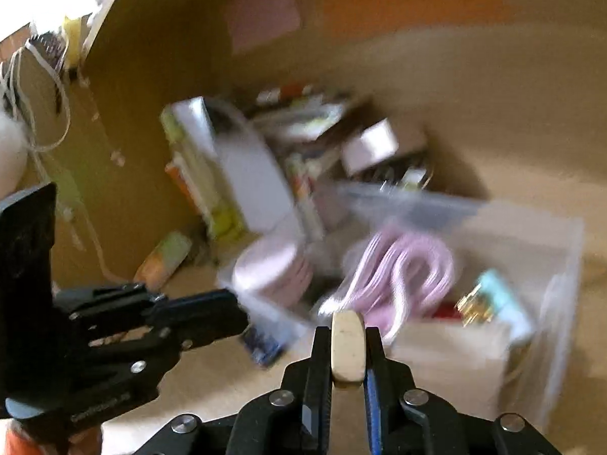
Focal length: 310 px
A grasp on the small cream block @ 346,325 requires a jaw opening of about 1.1 cm.
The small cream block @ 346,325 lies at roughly 10.9 cm from the camera.
